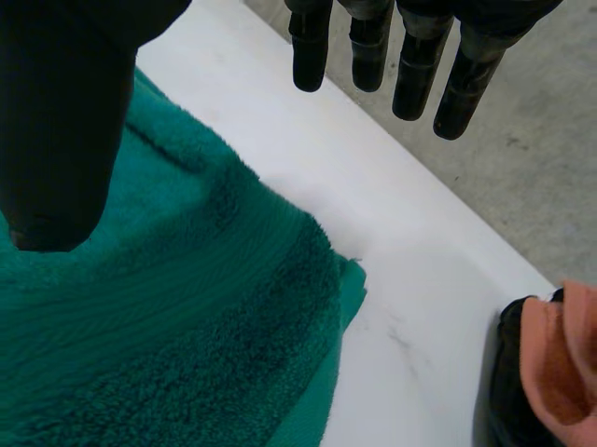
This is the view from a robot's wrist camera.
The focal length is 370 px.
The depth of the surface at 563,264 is 52.7cm.
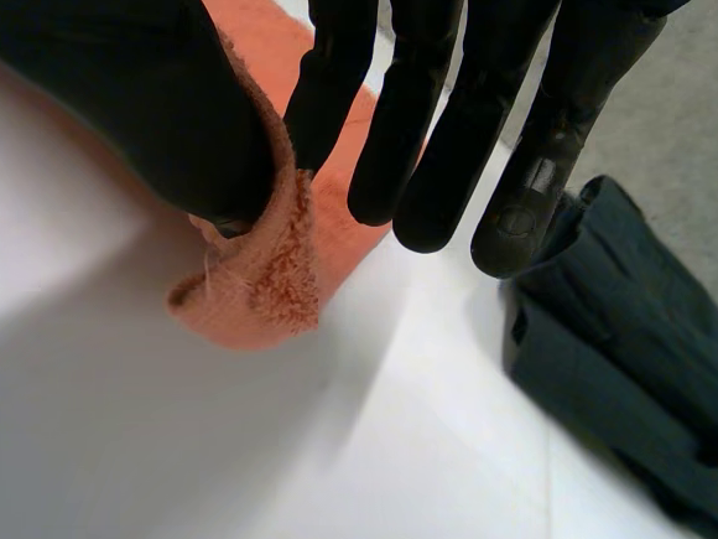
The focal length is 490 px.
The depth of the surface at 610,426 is 26.0cm.
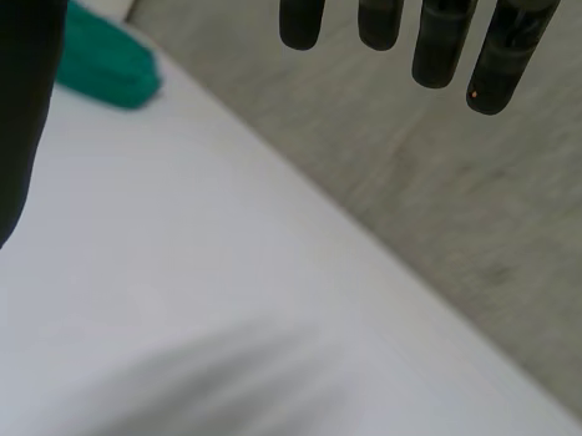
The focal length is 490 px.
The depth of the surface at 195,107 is 71.9cm.
